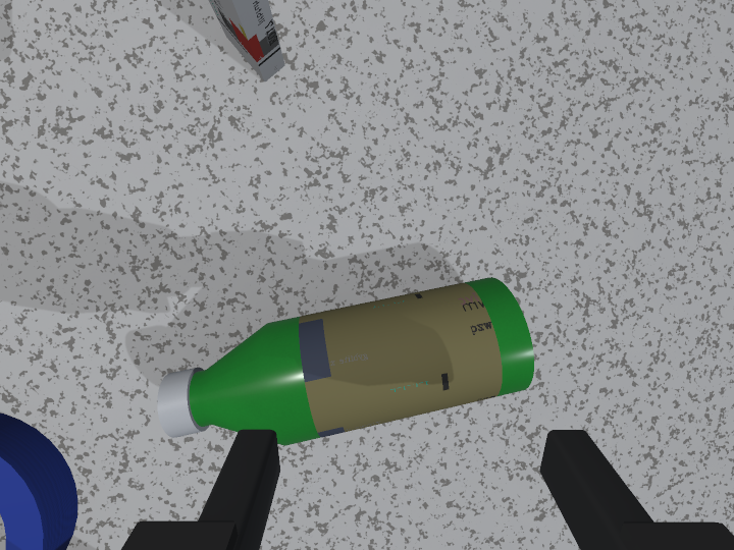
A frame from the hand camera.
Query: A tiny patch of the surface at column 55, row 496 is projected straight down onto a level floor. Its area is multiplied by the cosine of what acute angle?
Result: Approximately 90 deg
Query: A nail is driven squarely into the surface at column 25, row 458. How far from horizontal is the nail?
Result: Approximately 0 deg
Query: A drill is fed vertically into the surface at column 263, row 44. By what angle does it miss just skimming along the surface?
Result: Approximately 0 deg
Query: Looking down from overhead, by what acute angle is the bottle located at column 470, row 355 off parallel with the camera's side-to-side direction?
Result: Approximately 11 deg
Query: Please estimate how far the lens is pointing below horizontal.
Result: Approximately 84 deg
